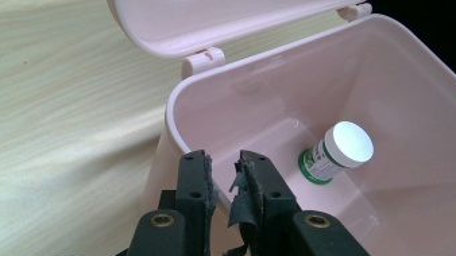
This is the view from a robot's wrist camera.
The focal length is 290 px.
Is the small round container at pixel <342, 151> narrow enough for the jaws at an opening of 0.6 inches? Write 1 for yes and 0 for no.
0
Which direction on screen, down or up, brings the small round container at pixel <342, 151> to the box at pixel <359, 74>?
up
Should the box at pixel <359, 74> be slid right or left to be centred horizontally, assuming the camera doesn't move?
left
